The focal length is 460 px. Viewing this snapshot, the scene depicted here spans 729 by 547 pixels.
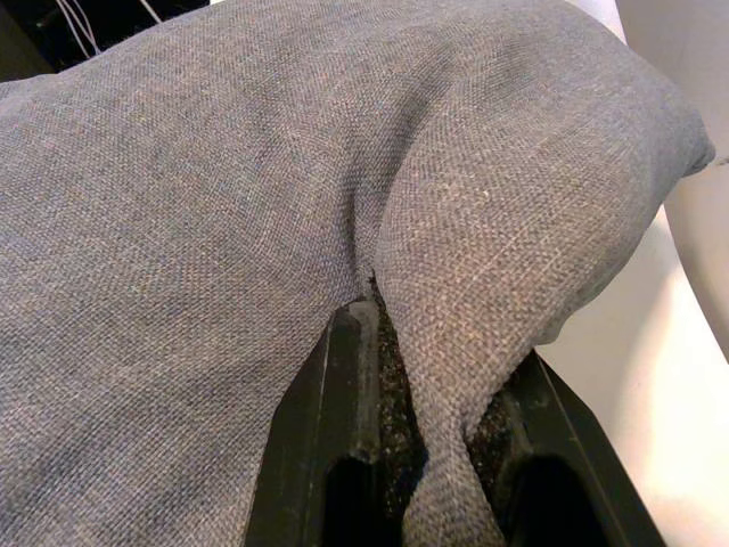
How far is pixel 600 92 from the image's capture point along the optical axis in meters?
0.12

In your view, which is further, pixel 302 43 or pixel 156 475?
pixel 302 43

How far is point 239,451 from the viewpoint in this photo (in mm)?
83

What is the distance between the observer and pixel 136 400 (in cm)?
8.4

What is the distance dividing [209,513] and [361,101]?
0.09 m

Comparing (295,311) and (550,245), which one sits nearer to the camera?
(550,245)

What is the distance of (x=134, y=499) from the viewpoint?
0.253 feet

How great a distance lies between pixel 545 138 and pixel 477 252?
0.127 ft

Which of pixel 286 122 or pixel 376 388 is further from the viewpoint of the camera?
pixel 286 122

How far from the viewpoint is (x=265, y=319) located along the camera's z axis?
97 millimetres

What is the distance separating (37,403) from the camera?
0.268 ft

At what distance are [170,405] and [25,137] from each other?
0.08 m

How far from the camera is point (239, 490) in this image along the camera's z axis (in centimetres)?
7.9

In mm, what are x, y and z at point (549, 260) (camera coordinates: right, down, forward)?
(29, -1, 72)

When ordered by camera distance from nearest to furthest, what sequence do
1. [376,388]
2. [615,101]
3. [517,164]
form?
[376,388] < [517,164] < [615,101]

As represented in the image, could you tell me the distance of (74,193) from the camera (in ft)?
0.34

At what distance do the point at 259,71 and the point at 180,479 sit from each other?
0.325 feet

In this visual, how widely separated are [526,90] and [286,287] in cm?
7.6

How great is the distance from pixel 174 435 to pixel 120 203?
53 millimetres

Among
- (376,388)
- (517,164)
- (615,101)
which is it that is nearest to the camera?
(376,388)

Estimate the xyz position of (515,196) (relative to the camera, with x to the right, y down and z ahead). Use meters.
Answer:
(0.027, -0.013, 0.083)

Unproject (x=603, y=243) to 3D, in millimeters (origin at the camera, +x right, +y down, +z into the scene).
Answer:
(40, -4, 79)

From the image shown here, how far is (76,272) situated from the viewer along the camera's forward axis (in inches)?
3.71
